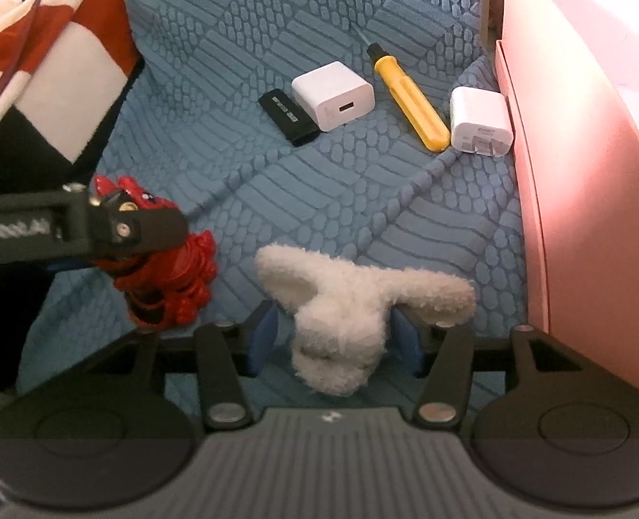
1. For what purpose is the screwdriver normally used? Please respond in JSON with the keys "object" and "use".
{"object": "screwdriver", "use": "tightening and loosening screws"}
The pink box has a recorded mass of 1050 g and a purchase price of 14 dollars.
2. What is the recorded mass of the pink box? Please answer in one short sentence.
The recorded mass of the pink box is 1050 g.
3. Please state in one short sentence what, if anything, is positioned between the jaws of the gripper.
A soft, fluffy white object is between the gripper's jaws.
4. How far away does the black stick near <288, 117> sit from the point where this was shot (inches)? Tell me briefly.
The black stick near <288, 117> sits about 10.1 inches away.
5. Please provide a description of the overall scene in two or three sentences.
A dark gripper is positioned over a textured blue fabric, with a fluffy white object between its jaws. Two white chargers, a small black item and a yellow-handled screwdriver lie further back on the fabric. A pink box stands on the right, while a red figure and a striped cloth are visible on the left.
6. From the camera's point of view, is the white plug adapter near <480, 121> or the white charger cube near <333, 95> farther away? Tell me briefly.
The more distant is the white charger cube.
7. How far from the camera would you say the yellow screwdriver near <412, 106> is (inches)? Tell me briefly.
I'd say 8.8 inches.
